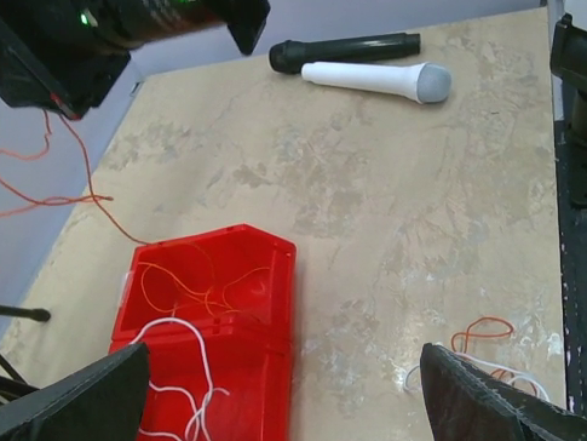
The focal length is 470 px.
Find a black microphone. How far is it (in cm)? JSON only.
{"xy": [344, 50], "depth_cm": 70.0}
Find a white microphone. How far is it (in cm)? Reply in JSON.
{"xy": [374, 80], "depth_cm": 64.4}
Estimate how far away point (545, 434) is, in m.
0.079
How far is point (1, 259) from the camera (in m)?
0.695
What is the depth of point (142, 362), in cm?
14.0
